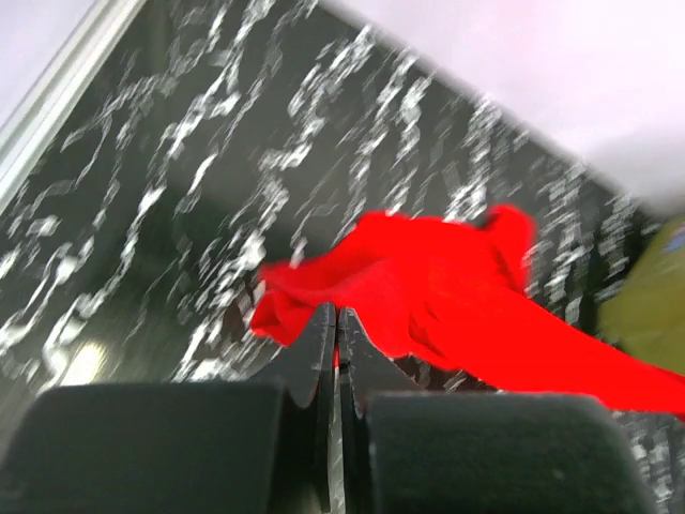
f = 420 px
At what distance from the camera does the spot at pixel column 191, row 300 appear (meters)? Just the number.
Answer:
0.455
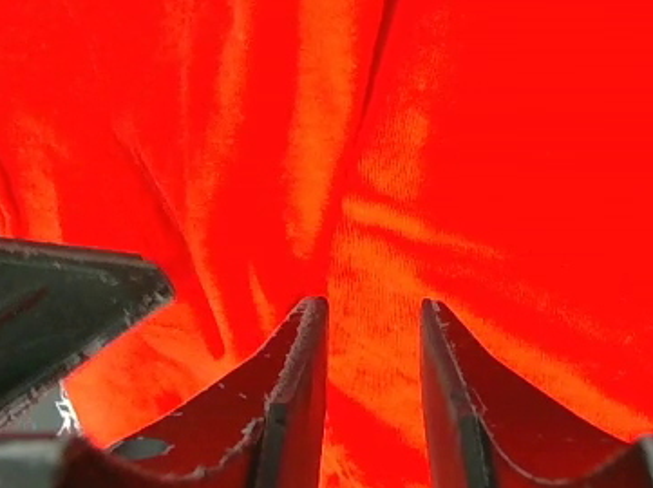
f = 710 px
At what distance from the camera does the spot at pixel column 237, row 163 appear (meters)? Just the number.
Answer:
0.226
